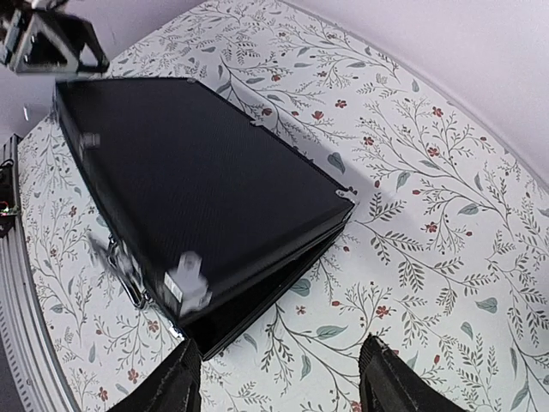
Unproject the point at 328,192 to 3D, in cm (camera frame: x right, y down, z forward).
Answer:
(5.0, -1.1, 27.5)

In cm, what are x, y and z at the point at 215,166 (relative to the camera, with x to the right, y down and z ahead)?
(-4.8, -3.0, 22.8)

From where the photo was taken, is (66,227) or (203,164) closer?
(203,164)

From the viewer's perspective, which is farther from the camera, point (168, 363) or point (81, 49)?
point (81, 49)

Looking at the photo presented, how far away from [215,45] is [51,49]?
1.173 ft

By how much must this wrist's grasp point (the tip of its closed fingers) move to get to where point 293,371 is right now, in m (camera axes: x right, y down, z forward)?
(0.017, 0.122, 0.178)

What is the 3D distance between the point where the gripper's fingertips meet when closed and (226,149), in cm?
19.8

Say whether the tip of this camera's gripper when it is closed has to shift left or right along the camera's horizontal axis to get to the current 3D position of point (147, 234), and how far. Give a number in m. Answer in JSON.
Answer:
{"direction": "left", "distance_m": 0.078}

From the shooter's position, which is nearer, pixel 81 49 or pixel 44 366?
pixel 81 49

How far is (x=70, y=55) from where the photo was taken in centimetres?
20.5

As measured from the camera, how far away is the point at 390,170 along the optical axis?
1.129 feet

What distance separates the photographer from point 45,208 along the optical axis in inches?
16.46

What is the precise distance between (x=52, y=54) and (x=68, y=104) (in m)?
0.06

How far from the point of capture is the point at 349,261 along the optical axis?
0.31 metres

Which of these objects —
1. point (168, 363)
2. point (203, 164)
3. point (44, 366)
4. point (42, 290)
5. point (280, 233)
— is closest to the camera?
point (168, 363)

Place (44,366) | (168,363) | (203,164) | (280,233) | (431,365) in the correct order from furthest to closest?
(44,366) > (431,365) > (203,164) > (280,233) > (168,363)

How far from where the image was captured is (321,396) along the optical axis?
25.6cm

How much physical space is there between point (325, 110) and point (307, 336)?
295 millimetres

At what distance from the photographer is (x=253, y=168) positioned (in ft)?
0.82

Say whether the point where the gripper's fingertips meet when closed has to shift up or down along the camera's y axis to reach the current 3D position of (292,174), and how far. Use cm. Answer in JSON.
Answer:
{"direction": "up", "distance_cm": 8.0}

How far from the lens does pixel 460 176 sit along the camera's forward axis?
32.6 centimetres

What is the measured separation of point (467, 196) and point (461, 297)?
12.6cm

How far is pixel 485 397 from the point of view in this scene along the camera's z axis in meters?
0.22

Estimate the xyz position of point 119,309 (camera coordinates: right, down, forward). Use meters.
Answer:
(-0.202, 0.136, 0.325)

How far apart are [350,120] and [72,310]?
1.579ft

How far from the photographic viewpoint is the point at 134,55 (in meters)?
0.55
